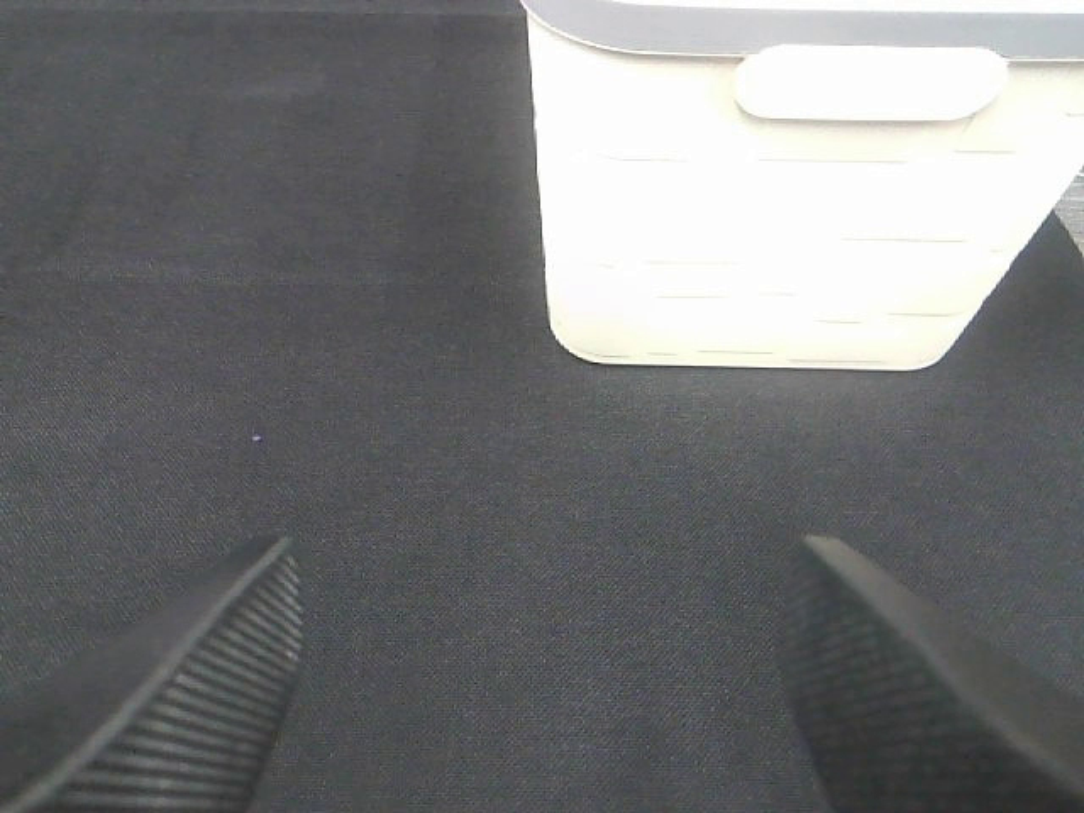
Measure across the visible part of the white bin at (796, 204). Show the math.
True size ≈ 21.0 cm
Edges: (539, 185), (1067, 185)
Size in the image = 1067 - 539 = 528 px
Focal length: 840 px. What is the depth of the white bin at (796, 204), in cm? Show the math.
Depth = focal length · true size / size in the image = 840 · 21.0 / 528 = 33.4 cm
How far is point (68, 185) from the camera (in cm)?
54.3
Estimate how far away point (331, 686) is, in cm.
34.8
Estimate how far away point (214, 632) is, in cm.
9.1
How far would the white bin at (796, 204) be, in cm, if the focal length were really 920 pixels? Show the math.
Depth = focal length · true size / size in the image = 920 · 21.0 / 528 = 36.6 cm
